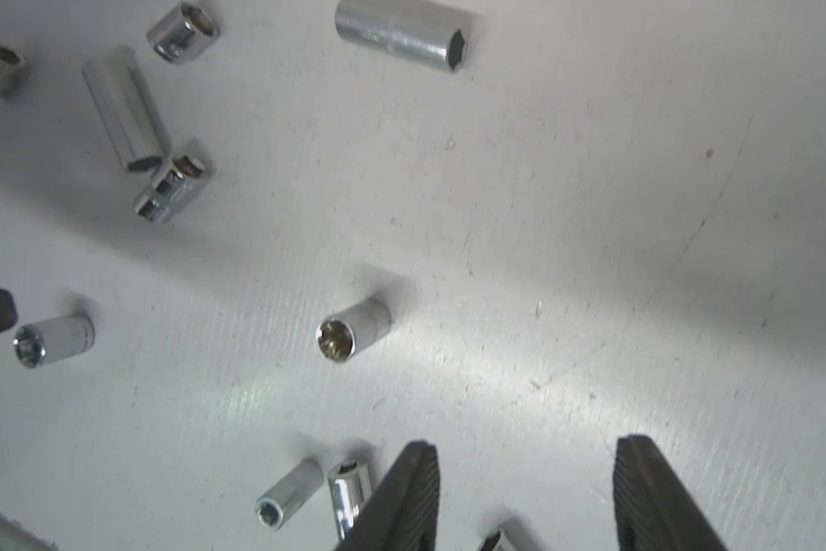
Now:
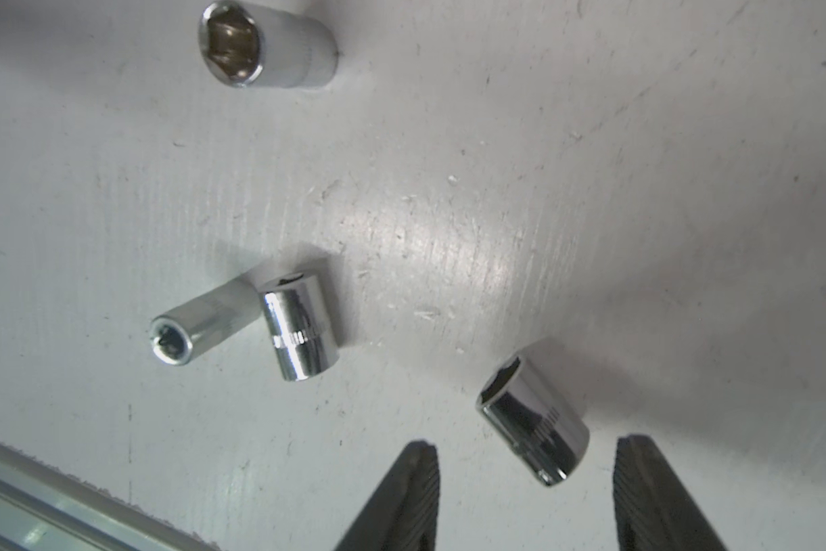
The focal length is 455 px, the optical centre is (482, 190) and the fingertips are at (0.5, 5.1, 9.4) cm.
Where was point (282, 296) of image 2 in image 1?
[345, 482]
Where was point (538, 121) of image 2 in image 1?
[513, 374]
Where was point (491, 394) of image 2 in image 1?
out of view
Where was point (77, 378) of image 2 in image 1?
[175, 526]
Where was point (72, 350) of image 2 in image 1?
[176, 504]
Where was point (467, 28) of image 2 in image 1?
[471, 316]
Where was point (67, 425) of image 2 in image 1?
out of view
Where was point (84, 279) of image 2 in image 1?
[196, 452]
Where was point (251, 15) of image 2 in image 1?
[346, 324]
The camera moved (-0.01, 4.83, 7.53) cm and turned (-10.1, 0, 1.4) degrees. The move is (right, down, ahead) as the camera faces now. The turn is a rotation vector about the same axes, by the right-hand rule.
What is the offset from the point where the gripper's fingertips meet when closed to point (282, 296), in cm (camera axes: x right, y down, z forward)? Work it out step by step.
Match in image 1: (345, 482)
Lens distortion: small, but non-square pixels can throw off triangulation
Depth ≈ 11.7 cm
Right of the camera = (x - centre x) * depth / focal length = (282 - 482) * 11.7 / 455 = -5.1 cm
Down from the camera = (y - centre y) * depth / focal length = (296 - 190) * 11.7 / 455 = 2.7 cm
Offset = (right, down, depth) - fingertips = (-5.1, 2.7, 11.7) - (0.5, 5.1, 9.4) = (-5.6, -2.4, 2.3) cm
Would closing now pinch that exact spot? no
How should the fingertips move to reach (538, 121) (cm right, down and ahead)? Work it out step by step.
Match in image 1: (513, 374)
Lens distortion: small, but non-square pixels can throw off triangulation
Depth ≈ 10.4 cm
Right of the camera = (x - centre x) * depth / focal length = (538 - 482) * 10.4 / 455 = 1.3 cm
Down from the camera = (y - centre y) * depth / focal length = (121 - 190) * 10.4 / 455 = -1.6 cm
Offset = (right, down, depth) - fingertips = (1.3, -1.6, 10.4) - (0.5, 5.1, 9.4) = (0.8, -6.7, 1.0) cm
Would closing now pinch that exact spot? no
